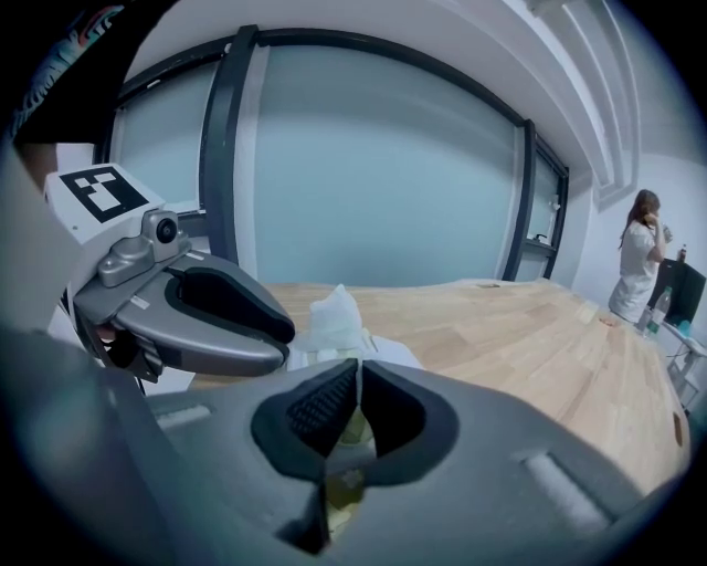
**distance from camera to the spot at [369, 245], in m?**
Estimated at 0.724 meters.

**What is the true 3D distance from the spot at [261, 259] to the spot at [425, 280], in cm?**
Around 80.8 centimeters, point to point.

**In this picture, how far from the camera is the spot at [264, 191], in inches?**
I'd estimate 22.2 inches.

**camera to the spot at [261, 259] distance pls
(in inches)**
Depth: 26.1 inches.

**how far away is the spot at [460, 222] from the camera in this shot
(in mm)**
Somewhere near 758 millimeters.

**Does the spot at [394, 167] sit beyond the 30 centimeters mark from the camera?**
yes

